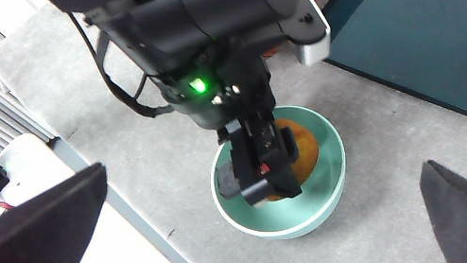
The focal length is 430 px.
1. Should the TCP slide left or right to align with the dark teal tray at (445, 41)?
Right.
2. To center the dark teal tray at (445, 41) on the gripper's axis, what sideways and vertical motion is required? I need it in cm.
18.9cm right / 5.9cm down.
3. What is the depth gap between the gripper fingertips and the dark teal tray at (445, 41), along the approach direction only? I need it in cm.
Approx. 32.2cm.
